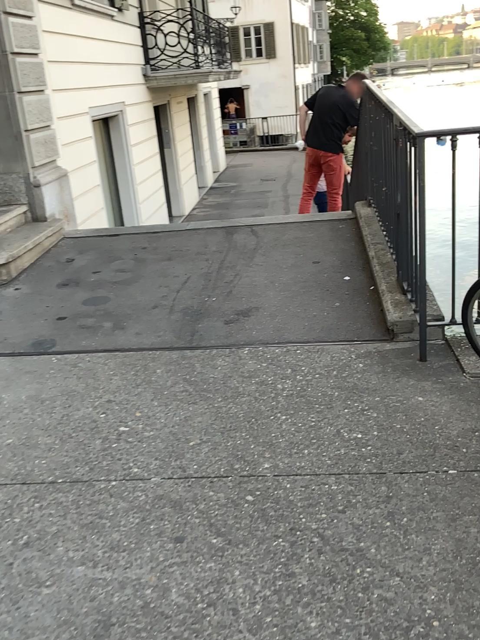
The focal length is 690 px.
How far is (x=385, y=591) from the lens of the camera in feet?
6.46

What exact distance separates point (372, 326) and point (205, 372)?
3.41 ft

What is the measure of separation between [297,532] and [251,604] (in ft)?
1.12

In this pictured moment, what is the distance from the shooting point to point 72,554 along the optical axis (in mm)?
2237

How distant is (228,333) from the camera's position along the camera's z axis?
156 inches

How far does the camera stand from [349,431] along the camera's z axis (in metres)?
2.85

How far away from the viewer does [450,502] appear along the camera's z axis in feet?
7.65

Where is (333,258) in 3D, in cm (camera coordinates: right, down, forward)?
(67, -44, 495)

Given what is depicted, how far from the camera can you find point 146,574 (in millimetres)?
2121

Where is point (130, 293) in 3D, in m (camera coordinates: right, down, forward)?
(-0.73, -0.17, 4.66)

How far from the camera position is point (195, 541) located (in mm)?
2247

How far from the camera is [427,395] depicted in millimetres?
3090

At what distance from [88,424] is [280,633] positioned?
1478 mm

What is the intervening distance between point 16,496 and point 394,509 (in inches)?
53.2

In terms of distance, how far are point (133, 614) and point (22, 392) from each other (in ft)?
5.69

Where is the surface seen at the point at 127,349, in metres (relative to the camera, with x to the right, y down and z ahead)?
(-0.63, 0.16, 3.90)

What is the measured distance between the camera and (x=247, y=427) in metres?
2.94
